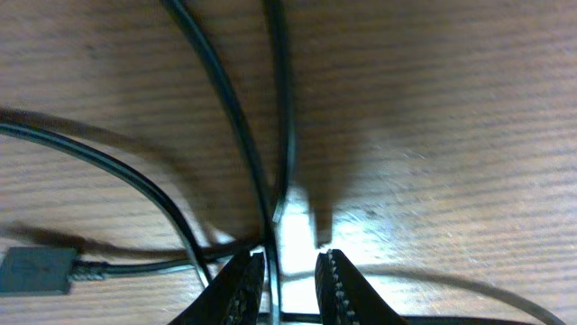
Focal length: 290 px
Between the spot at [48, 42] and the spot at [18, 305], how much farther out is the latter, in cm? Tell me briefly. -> 3.4 cm behind.
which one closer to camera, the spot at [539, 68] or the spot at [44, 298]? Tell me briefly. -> The spot at [539, 68] is closest.
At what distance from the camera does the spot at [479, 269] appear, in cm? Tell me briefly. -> 10.8 cm from the camera.
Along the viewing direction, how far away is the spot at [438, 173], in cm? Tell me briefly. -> 9.3 cm from the camera.
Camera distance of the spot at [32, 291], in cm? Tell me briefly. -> That's 9.4 cm.
